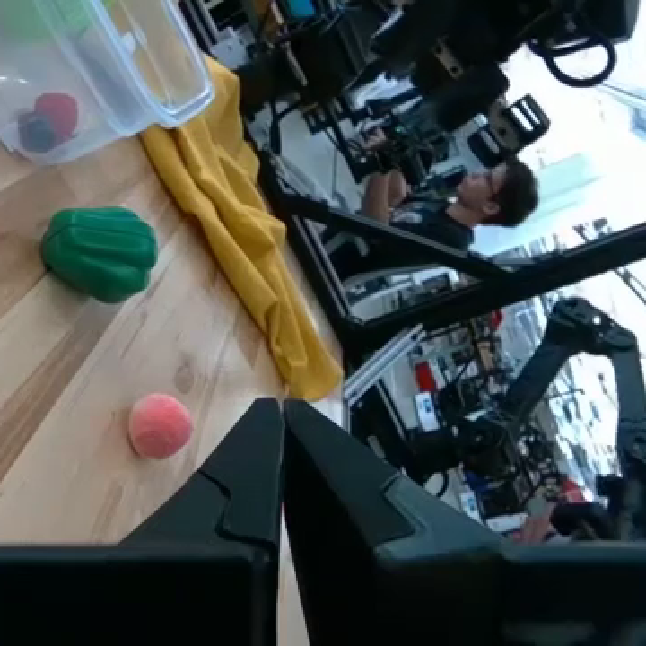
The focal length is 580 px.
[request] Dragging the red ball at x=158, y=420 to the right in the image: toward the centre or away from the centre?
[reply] toward the centre
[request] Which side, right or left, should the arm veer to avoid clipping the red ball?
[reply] right
